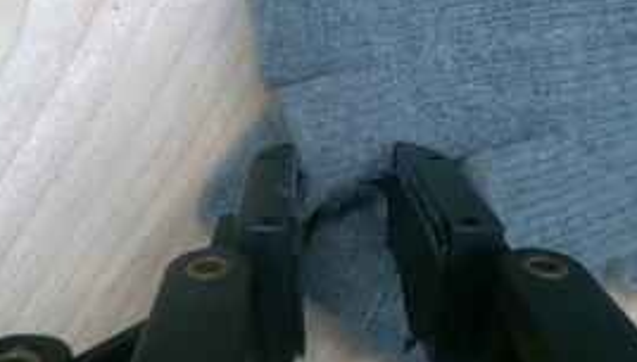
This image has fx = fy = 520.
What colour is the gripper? The gripper is black.
What's the depth to the spot at pixel column 547, row 55? 0.102 metres
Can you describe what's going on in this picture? A two-fingered gripper is positioned over a knitted fabric item, with part of the fabric between its fingers. The item is folded or bunched and rests on a pale surface with a wood-like grain.
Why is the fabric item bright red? It isn't red; it's greyish blue.
